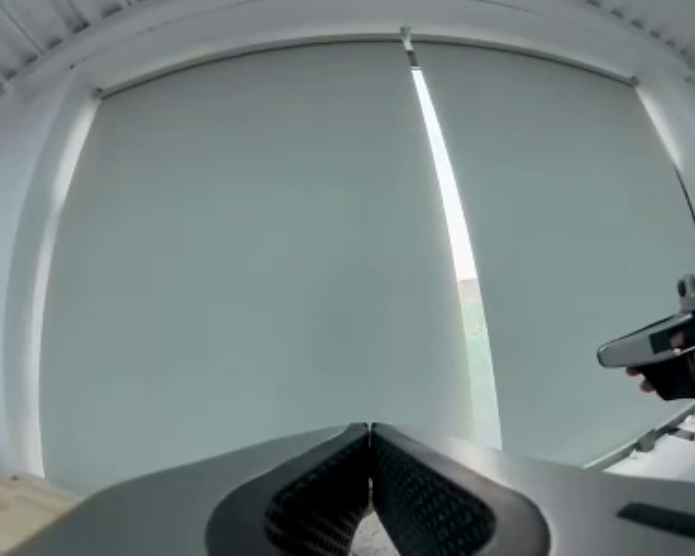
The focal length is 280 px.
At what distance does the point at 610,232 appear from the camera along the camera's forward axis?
0.951 meters

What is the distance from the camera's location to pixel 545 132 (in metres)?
1.059

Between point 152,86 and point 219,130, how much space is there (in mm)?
613

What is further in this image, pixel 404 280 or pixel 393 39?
pixel 393 39

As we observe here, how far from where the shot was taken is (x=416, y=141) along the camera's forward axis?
41.14 inches

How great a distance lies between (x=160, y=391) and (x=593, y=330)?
1.618m

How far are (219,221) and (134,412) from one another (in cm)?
75.5

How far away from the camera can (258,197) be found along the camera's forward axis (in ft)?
3.241

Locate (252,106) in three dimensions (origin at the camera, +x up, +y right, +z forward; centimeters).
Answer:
(74.2, -41.6, 108.6)

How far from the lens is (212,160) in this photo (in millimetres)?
1026

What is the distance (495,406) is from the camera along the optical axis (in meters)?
0.820

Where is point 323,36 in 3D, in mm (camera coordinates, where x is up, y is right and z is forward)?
(1193, -135, 1137)

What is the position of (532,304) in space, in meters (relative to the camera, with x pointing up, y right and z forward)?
(-0.096, 0.662, 0.884)

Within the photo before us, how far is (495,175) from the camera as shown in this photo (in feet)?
3.286

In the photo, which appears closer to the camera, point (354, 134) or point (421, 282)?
point (421, 282)

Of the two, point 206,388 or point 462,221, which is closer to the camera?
point 206,388

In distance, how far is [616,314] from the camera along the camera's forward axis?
87.3 cm

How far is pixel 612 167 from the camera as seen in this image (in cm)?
102.7

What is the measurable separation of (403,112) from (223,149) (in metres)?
0.758

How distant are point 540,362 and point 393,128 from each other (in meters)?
1.057

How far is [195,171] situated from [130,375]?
2.637 ft
